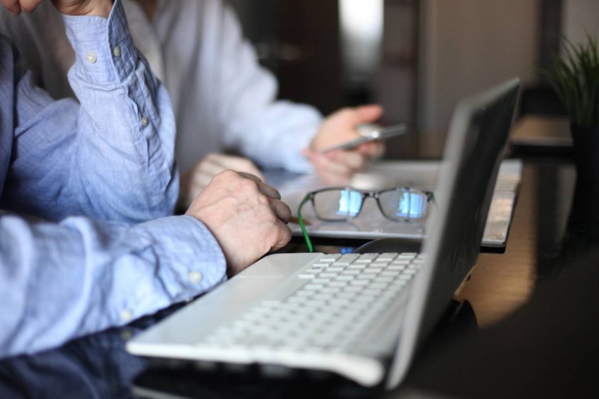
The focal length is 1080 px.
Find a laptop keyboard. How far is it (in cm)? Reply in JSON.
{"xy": [324, 305], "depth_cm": 81.4}
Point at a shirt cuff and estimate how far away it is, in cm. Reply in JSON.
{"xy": [185, 255], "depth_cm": 91.1}
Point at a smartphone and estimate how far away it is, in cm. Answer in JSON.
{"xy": [371, 135], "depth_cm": 157.8}
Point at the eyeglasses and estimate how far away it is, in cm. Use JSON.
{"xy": [355, 202], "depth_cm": 117.6}
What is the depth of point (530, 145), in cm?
179.2
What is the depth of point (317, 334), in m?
0.77
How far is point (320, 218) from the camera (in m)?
1.16
